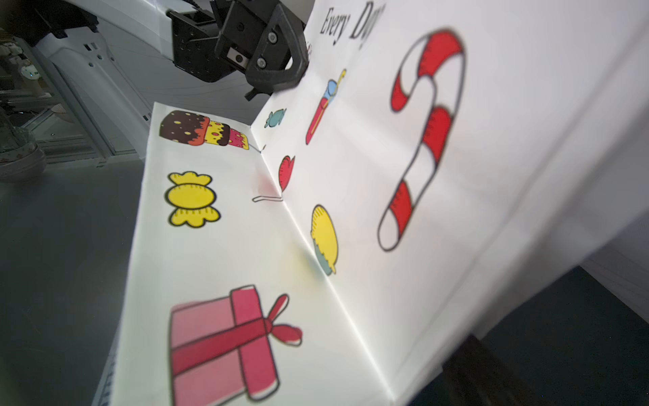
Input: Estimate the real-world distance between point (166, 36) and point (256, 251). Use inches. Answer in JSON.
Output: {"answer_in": 12.3}
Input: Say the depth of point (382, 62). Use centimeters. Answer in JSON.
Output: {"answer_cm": 9.4}
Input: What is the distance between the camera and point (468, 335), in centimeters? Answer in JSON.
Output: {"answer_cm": 6.6}
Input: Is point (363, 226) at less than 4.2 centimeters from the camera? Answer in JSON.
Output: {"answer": false}
